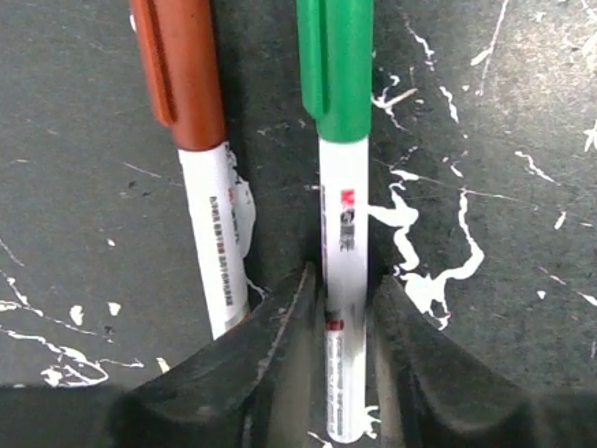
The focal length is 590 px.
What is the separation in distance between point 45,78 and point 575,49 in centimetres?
11.1

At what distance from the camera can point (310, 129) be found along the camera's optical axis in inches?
5.07

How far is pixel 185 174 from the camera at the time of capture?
0.13m

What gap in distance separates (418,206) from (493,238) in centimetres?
2.0

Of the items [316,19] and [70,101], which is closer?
[316,19]

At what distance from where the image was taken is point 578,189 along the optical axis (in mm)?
126

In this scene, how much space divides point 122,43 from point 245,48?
0.085 ft

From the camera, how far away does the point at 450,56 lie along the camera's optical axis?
0.12 meters

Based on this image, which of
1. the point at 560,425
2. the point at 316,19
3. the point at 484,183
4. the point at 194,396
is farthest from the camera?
the point at 484,183

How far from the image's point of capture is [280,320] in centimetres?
11.7

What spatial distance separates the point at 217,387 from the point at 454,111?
75 mm

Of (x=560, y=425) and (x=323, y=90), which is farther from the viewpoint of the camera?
(x=323, y=90)

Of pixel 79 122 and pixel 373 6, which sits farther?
pixel 79 122

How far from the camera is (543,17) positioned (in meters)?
0.11

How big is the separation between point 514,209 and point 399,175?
2.8 centimetres

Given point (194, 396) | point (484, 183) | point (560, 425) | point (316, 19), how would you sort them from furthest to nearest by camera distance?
point (484, 183), point (316, 19), point (194, 396), point (560, 425)

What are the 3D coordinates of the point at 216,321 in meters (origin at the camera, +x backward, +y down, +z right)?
(-0.151, 0.024, -0.020)

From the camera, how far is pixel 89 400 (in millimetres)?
42

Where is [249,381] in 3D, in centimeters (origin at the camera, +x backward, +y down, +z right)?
(-9.0, 2.3, -0.7)

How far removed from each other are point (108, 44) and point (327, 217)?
58 millimetres

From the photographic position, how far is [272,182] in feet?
0.45

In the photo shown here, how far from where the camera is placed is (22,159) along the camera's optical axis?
0.14 metres

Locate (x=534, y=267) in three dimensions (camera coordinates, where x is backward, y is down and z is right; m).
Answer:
(-0.140, 0.010, 0.058)
